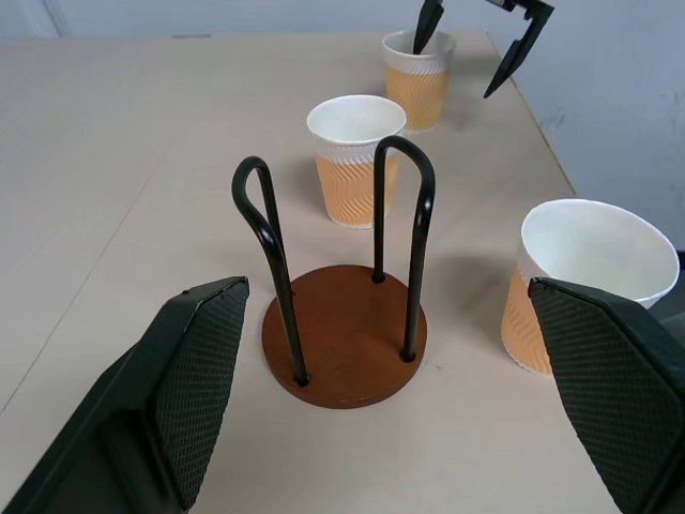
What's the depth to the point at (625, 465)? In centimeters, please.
6.8 centimeters
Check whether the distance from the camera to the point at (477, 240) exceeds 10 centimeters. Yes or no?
Yes
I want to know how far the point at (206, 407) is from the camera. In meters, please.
0.076 meters
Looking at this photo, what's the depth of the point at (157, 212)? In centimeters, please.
36.4 centimeters
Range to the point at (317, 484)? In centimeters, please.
21.0 centimeters
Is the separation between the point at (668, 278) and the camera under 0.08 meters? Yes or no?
No
